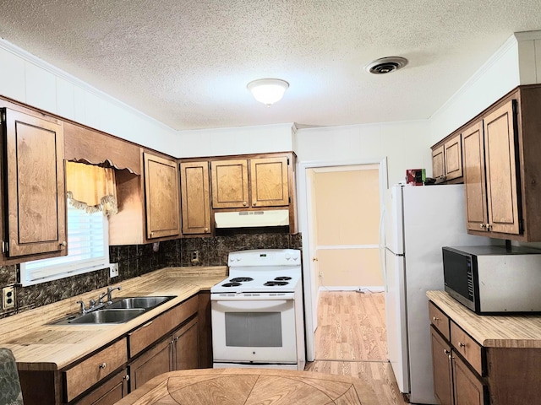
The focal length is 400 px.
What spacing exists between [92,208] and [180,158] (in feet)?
3.87

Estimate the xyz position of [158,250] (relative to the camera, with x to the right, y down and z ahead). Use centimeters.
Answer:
(-115, 49, 406)

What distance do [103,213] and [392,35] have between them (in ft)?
8.25

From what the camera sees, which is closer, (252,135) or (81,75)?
(81,75)

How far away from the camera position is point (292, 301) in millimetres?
3299

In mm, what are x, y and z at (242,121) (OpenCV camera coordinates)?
(-260, -748, 3635)

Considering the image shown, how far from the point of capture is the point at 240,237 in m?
4.10

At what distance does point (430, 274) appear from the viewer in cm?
295

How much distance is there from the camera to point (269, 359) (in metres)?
3.30

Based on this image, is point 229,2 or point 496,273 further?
point 496,273

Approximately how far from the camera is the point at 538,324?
6.70 ft

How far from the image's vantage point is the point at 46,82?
7.15ft

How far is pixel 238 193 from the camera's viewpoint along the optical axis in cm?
380

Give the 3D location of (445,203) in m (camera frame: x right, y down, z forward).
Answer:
(1.30, 0.01, 2.93)

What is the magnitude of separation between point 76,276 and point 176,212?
1.19 m

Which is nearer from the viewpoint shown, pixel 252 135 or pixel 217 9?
pixel 217 9

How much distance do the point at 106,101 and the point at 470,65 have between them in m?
2.37

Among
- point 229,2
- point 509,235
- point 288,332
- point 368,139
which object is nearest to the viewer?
point 229,2

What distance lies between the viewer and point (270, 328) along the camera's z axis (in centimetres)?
330

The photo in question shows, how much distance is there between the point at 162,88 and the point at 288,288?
6.07 ft

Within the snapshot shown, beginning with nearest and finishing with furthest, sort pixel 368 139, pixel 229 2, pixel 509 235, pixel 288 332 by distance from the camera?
pixel 229 2
pixel 509 235
pixel 288 332
pixel 368 139

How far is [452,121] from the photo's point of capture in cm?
313

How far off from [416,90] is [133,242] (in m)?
2.46
